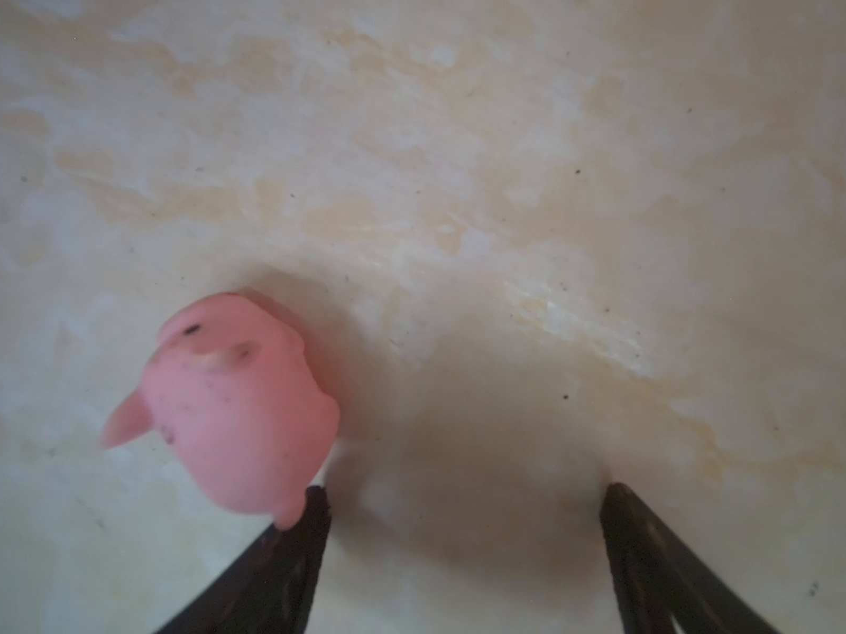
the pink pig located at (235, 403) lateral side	left
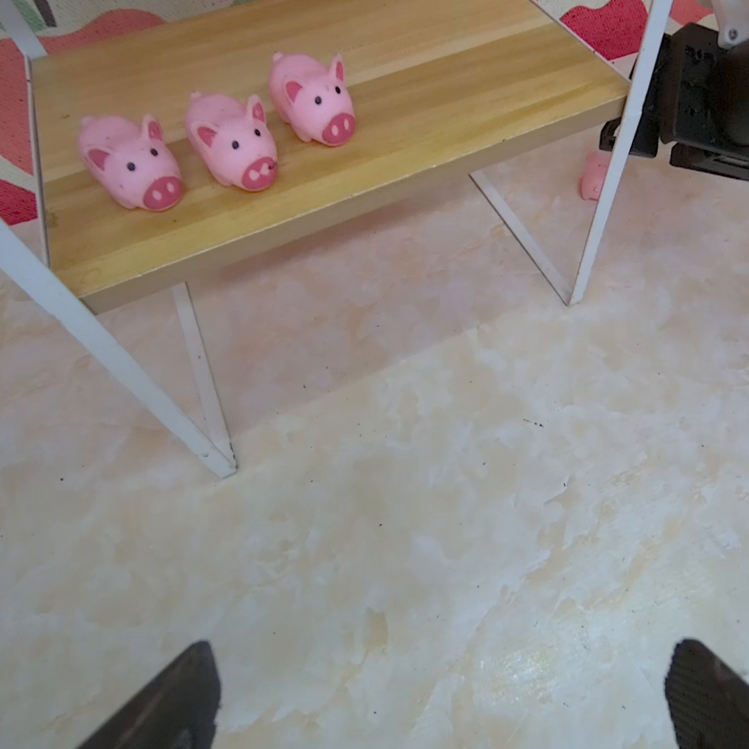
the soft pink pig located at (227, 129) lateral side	left
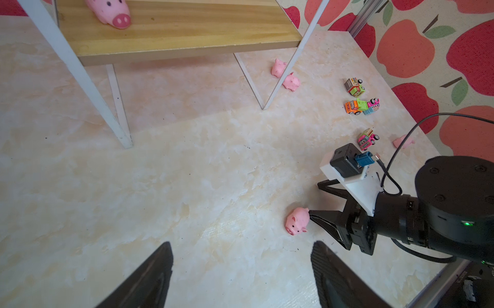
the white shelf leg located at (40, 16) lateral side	left
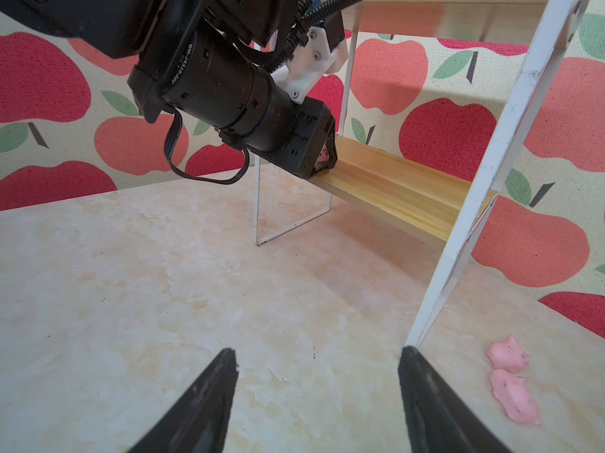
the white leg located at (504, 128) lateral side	right
